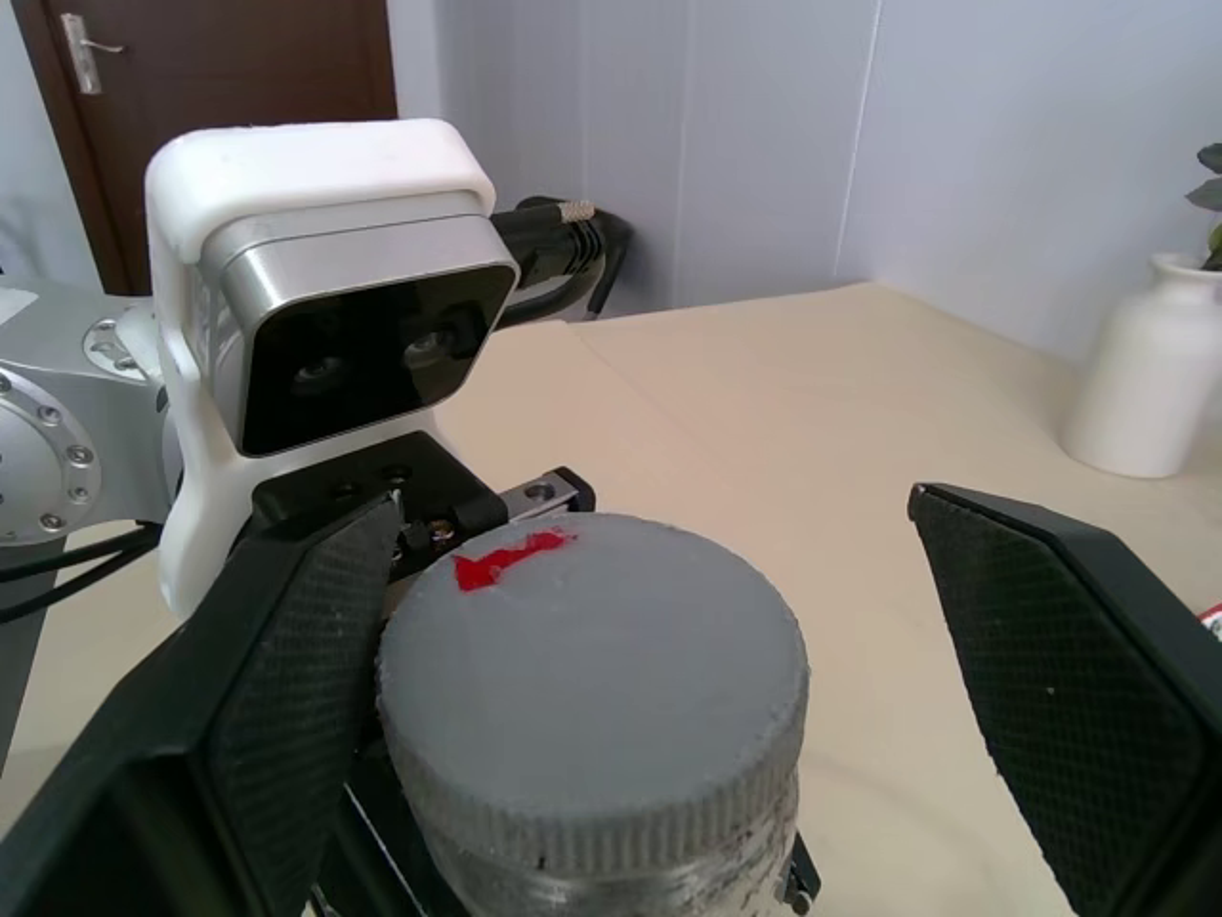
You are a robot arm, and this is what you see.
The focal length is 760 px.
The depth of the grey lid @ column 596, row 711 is 2.9 in.
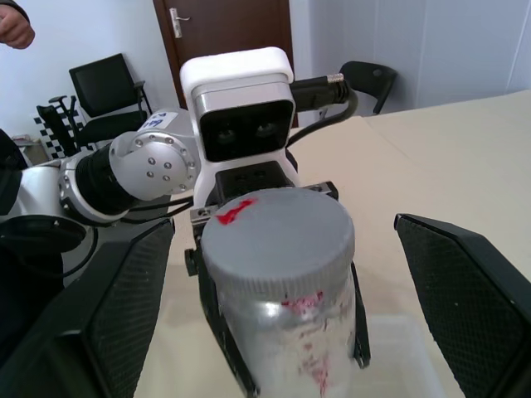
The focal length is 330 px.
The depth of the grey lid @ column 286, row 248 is 3.5 in.
